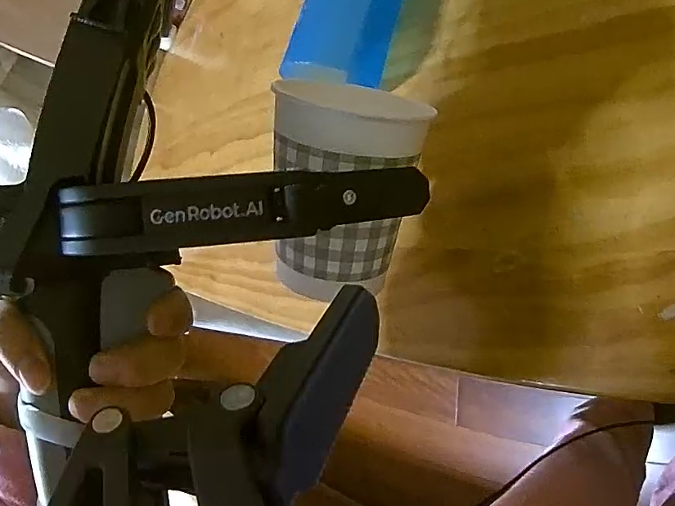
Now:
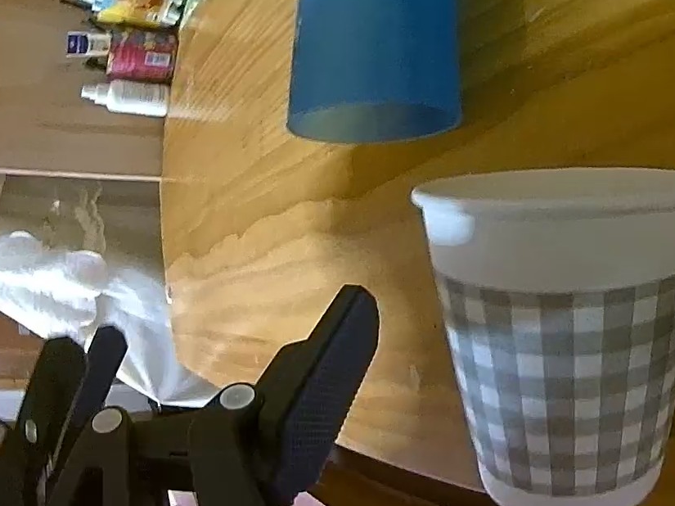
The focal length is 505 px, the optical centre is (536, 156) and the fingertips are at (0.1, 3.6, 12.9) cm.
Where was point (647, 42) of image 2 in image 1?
[486, 69]
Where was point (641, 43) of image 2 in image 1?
[483, 69]
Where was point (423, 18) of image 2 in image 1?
[372, 28]
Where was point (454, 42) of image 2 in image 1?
[388, 49]
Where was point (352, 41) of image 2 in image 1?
[328, 31]
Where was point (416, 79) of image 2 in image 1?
[360, 66]
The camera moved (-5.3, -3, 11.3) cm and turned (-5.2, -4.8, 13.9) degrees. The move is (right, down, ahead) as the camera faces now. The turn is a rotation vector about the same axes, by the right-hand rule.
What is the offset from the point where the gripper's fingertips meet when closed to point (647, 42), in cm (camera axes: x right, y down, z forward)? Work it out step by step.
Match in image 1: (486, 69)
Lens distortion: small
Corrected for the turn = (486, 69) rotated by (5.2, 4.8, -13.9) degrees = (502, 32)
Shift in x = 502 − 647 = -145 px
Pixels from centre = 502 − 536 = -34 px
Depth = (focal length × move right − pixels from centre × move ahead) / shift = (505 × (-5.3) − (-34) × 11.3) / (-145) = (-2676.5 − (-384.2)) / (-145) = -2292.3 / (-145) = 15.8 cm
Right of the camera ≈ 3.6 cm
Down from the camera ≈ -3.7 cm
Offset = (right, down, depth) − fingertips = (3.6, -3.7, 15.8) − (0.1, 3.6, 12.9) = (3.5, -7.3, 2.9) cm
Between the fingers? no
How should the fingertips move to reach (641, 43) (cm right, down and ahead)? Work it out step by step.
Match in image 1: (483, 69)
Lens distortion: small
Corrected for the turn = (483, 69) rotated by (5.2, 4.8, -13.9) degrees = (499, 33)
Shift in x = 499 − 641 = -142 px
Pixels from centre = 499 − 536 = -37 px
Depth = (focal length × move right − pixels from centre × move ahead) / shift = (505 × (-5.3) − (-37) × 11.3) / (-142) = (-2676.5 − (-418.1)) / (-142) = -2258.4 / (-142) = 15.9 cm
Right of the camera ≈ 3.4 cm
Down from the camera ≈ -3.7 cm
Offset = (right, down, depth) − fingertips = (3.4, -3.7, 15.9) − (0.1, 3.6, 12.9) = (3.3, -7.3, 3.0) cm
Between the fingers? no
